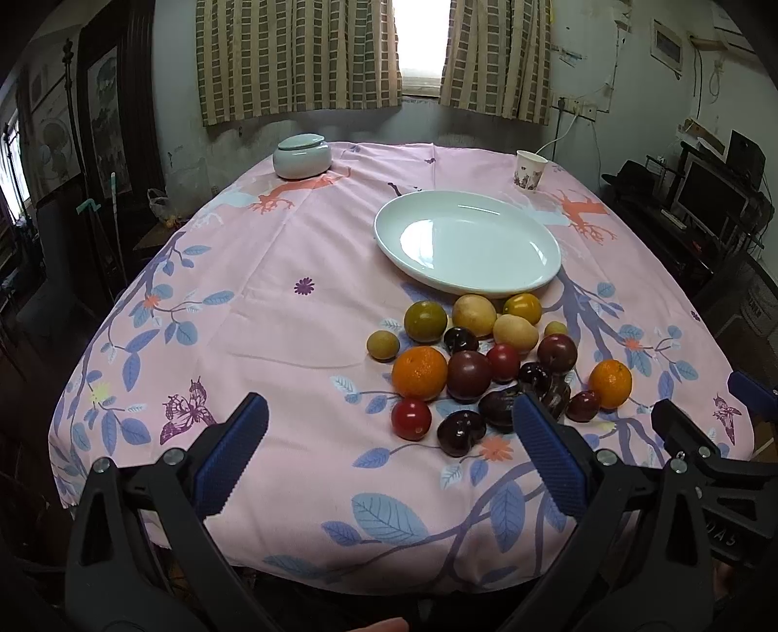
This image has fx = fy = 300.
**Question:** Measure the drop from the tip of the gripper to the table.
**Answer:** 10.3 centimetres

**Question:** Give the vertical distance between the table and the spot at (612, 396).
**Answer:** 2.2 centimetres

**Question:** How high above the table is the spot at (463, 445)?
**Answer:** 1.9 centimetres

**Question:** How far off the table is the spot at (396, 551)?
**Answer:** 1.6 centimetres

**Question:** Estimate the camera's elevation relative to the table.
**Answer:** 22.0 centimetres

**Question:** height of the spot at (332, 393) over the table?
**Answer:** 0.0 centimetres

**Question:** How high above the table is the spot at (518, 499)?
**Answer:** 1.9 centimetres

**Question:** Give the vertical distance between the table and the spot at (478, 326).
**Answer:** 1.7 centimetres

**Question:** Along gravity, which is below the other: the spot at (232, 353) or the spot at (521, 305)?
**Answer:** the spot at (232, 353)

